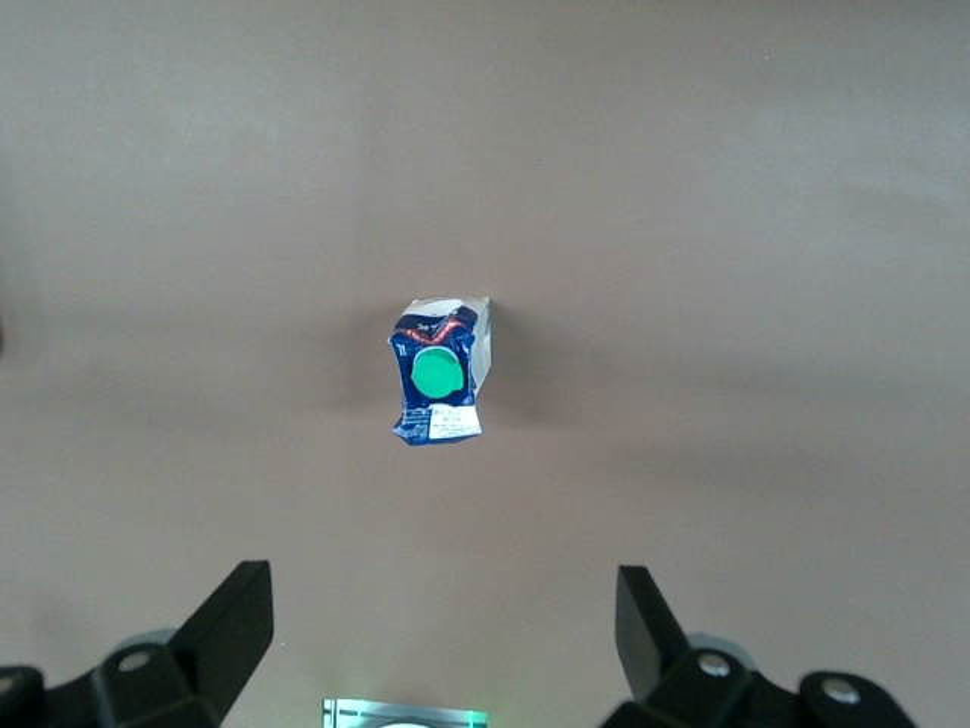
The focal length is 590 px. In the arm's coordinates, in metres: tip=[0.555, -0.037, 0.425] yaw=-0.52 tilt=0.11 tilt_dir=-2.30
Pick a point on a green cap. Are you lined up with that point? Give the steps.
Green cap: at (435, 372)
Spot straight below the gripper: (476, 377)
Error right in the image ≈ -0.026 m
Error up in the image ≈ 0.006 m
Image right, in the arm's axes = (cos(yaw), sin(yaw)) = (cos(-0.52), sin(-0.52)) = (0.868, -0.497)
Image up, in the arm's axes = (-sin(yaw), cos(yaw)) = (0.497, 0.868)
Move = error right × image right + error up × image up = -0.026 × (0.868, -0.497) + 0.006 × (0.497, 0.868) = (-0.020, 0.018) m
Target = tip + move = (0.555, -0.037) + (-0.020, 0.018) = (0.535, -0.019) m
Length of the move = √((-0.020)² + 0.018²) = 0.027 m
Lined up (within 0.02 m)? 0.027 ≥ 0.02, so no
